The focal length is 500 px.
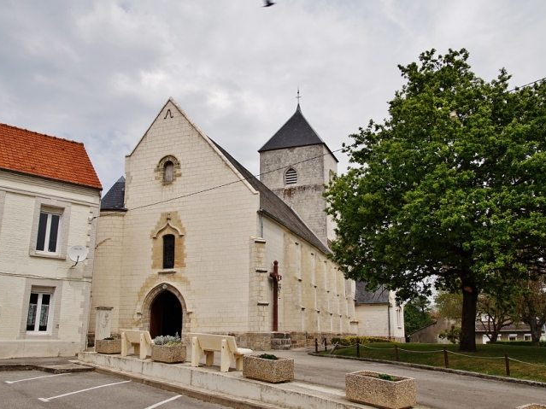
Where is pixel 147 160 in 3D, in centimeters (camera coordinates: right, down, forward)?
(-649, -229, 2606)

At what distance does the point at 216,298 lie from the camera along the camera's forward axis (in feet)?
74.8

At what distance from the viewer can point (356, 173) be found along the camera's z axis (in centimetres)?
2023

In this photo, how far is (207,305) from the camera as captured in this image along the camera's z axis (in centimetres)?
2293

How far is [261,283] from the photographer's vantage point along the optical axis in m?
22.4

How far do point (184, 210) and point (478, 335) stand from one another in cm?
4527

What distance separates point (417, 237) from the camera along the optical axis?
1664cm

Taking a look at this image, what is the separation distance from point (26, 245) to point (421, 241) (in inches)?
536

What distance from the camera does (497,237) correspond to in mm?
15022

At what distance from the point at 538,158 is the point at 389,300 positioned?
31.2 metres

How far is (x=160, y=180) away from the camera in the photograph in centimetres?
2555

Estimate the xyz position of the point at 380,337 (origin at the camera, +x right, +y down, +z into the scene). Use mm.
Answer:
(8478, 10497, 39698)

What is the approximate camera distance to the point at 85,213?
1938 cm

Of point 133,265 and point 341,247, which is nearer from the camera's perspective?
point 341,247

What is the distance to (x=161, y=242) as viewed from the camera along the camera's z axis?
80.9ft

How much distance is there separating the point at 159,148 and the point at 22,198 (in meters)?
9.10

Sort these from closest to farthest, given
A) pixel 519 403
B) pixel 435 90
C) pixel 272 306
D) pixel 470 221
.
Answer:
pixel 519 403, pixel 470 221, pixel 435 90, pixel 272 306

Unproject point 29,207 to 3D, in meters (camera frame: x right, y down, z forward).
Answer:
(-8.62, 0.12, 17.87)

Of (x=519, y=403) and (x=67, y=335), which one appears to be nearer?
(x=519, y=403)

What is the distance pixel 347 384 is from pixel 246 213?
50.2 feet

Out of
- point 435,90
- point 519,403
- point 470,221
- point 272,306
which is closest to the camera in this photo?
point 519,403

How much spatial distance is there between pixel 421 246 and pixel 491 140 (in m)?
4.12
